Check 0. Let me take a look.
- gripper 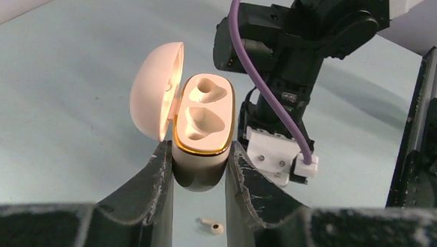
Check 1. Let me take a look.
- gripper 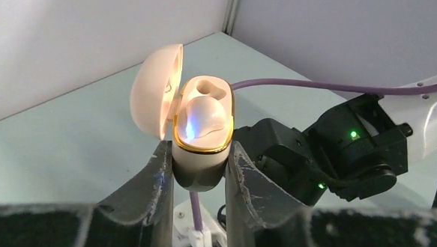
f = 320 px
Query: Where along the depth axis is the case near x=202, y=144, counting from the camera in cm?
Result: Roughly 11.6cm.
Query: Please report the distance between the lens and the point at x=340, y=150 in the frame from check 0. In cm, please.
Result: Roughly 54.3cm.
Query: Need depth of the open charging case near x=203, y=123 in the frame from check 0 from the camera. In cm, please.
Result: Roughly 13.0cm.
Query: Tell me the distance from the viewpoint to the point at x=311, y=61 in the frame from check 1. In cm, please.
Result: Roughly 95.5cm.
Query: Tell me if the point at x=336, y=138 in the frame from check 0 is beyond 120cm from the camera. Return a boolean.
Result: False
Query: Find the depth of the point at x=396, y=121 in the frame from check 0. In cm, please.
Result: Roughly 61.6cm.
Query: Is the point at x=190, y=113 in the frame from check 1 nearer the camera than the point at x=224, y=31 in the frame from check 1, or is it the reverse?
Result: The point at x=190, y=113 in the frame from check 1.
